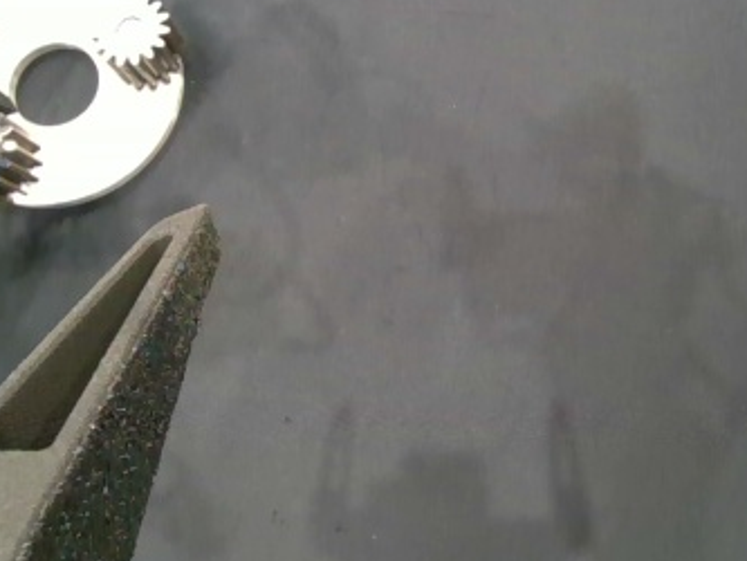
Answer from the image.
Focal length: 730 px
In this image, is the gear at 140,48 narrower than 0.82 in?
no
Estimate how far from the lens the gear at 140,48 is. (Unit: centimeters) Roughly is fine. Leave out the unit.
39
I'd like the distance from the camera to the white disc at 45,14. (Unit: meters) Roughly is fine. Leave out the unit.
0.41
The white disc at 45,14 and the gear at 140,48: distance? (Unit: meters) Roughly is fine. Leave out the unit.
0.07
